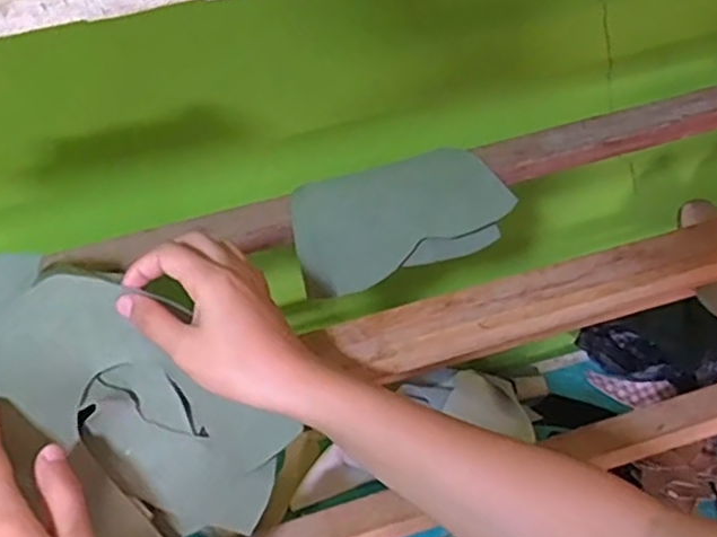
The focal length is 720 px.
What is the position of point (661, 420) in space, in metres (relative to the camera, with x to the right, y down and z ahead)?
(0.261, 0.130, 0.617)

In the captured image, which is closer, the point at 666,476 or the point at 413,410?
the point at 413,410

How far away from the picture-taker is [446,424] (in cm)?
39.6

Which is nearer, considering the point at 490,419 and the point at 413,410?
the point at 413,410

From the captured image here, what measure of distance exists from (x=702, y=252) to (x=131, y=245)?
42.6 centimetres

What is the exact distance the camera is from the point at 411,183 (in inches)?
22.87

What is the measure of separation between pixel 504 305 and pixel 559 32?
36.8 centimetres

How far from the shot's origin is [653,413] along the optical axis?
622mm

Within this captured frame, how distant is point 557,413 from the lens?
0.948 meters

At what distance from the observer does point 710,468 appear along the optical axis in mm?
840

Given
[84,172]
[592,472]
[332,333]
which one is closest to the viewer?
[592,472]

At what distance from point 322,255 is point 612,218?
48.6 centimetres

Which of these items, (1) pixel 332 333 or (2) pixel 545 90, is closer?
(1) pixel 332 333

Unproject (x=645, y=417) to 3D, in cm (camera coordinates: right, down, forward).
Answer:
(24.9, 12.9, 62.3)

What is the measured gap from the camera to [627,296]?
0.483 m

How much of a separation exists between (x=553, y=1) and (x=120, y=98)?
0.421 meters

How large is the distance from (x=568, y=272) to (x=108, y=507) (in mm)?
321

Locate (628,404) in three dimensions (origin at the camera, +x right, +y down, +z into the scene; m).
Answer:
(0.352, 0.177, 0.937)

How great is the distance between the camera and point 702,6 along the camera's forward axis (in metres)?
0.802

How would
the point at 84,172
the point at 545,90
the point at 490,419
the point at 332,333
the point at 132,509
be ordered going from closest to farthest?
the point at 132,509 < the point at 332,333 < the point at 84,172 < the point at 545,90 < the point at 490,419

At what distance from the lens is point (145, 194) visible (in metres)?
0.745

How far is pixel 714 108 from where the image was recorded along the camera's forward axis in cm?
60.2

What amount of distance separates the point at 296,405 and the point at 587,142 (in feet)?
1.169
